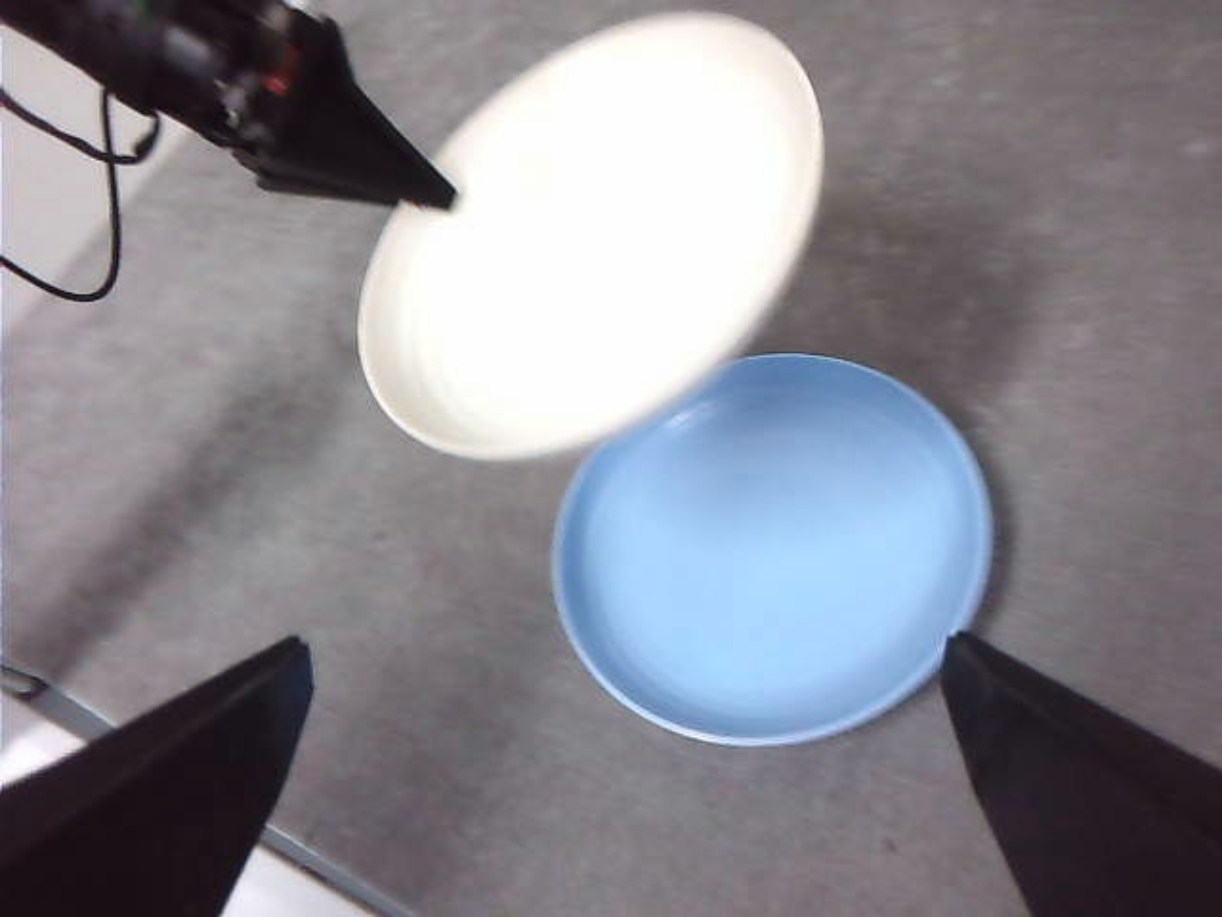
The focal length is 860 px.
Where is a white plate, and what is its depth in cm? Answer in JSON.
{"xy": [638, 180], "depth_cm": 36.4}
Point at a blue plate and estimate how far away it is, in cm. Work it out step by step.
Pixel: (770, 554)
Edges: (594, 674), (960, 439)
Apparent size = sqrt((960 - 594)**2 + (674 - 439)**2) = 435 px
Physical size ~ 19.9 cm
Depth = focal length * physical size / apparent size = 860 * 19.9 / 435 = 39.3 cm
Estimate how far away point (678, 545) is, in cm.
43.0
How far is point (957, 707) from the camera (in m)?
0.118
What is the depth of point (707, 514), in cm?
43.4
